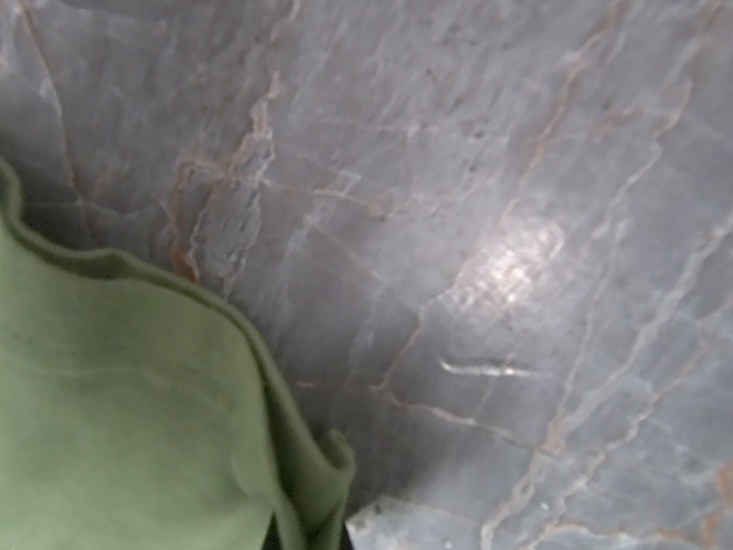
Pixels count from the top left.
Point (624, 527) — depth? I need it in centimeters. Round it. Answer: 10
How far into the scene is point (567, 504), counting from the camera? I need it in centimeters. Round it. Answer: 10
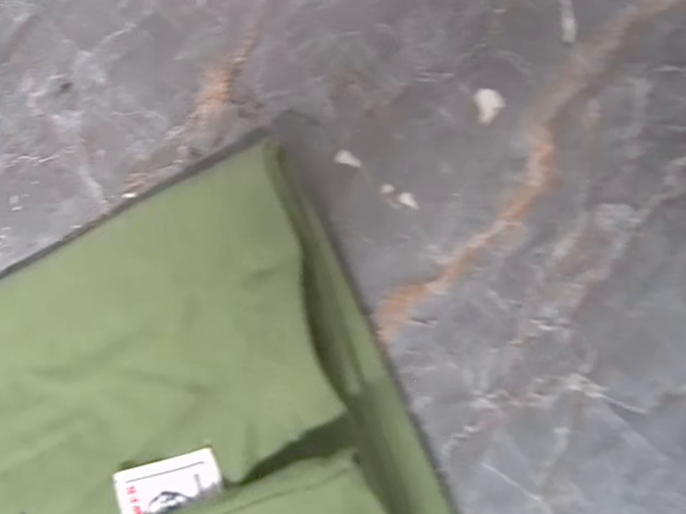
Point (569, 314) — depth? I need it in centimeters. Round it. Answer: 21
How far into the scene is point (327, 71), counting from the camera? I need it in centimeters. Round it. Answer: 22
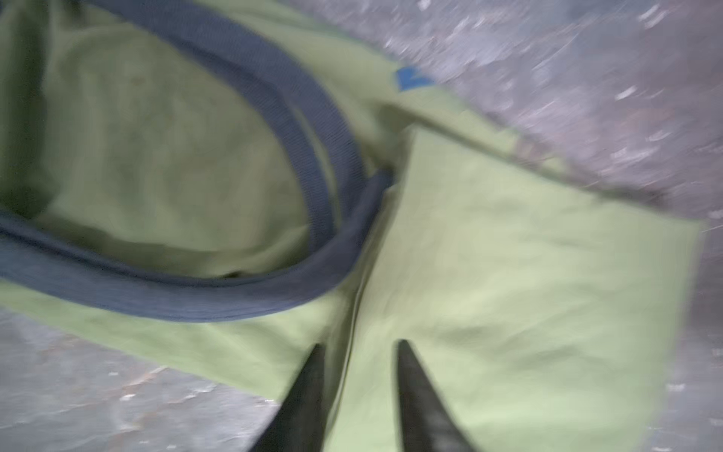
Point (627, 81) — depth? I need it in centimeters. Round it. Answer: 18
How far into the scene is point (585, 36), counting from the camera? I need it in centimeters. Round it. Answer: 17
